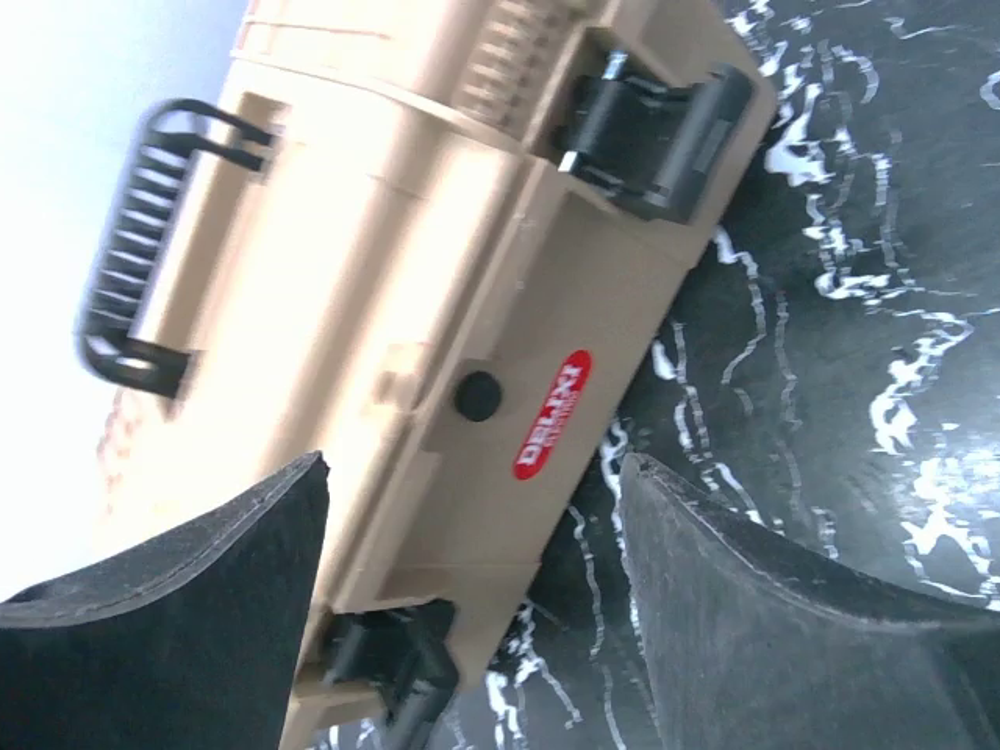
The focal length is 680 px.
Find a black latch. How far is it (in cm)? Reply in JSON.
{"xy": [385, 649], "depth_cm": 31.4}
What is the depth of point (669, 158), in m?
0.240
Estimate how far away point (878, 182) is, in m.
0.329
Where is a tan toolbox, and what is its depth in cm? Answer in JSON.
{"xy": [449, 180], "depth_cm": 25.4}
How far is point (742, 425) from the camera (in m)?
0.357
